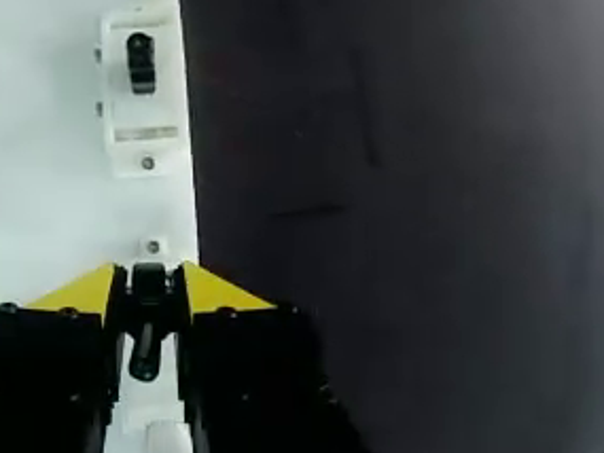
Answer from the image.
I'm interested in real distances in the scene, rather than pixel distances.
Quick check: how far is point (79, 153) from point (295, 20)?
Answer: Approx. 11.1 centimeters
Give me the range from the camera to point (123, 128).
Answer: Approx. 14.0 centimeters
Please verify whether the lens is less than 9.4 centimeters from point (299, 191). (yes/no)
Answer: No
